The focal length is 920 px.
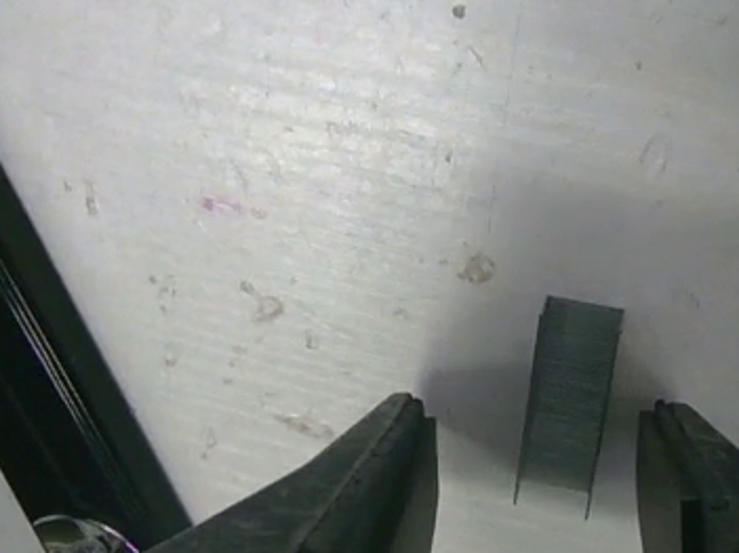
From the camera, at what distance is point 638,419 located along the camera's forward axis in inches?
5.67

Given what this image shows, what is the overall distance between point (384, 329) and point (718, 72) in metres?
0.07

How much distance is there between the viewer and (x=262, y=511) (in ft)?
0.32

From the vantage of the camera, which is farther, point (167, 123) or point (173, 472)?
point (173, 472)

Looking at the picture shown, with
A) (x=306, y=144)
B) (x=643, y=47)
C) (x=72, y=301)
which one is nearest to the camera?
(x=643, y=47)

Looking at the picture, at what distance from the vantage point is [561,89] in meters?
0.13

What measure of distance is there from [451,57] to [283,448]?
0.08 metres

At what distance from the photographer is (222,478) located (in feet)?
0.58

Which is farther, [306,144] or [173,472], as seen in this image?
[173,472]

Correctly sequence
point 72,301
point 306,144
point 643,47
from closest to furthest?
point 643,47, point 306,144, point 72,301

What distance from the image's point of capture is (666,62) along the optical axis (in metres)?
0.12

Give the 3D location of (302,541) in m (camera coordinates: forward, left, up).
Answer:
(0.087, 0.006, -0.025)

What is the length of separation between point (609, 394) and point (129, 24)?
93 mm

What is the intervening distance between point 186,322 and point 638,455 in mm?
80

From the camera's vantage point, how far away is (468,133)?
13.5 centimetres

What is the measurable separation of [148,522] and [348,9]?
0.10m

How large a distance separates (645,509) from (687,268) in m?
0.04

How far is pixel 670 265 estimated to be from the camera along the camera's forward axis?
133 mm

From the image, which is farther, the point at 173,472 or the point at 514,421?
the point at 173,472

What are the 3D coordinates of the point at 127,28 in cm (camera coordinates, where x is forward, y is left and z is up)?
(14.6, 3.5, 3.7)

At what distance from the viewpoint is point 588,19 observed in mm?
123

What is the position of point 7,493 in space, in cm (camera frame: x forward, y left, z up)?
(15.9, 5.7, -3.5)

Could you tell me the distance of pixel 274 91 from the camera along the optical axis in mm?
143
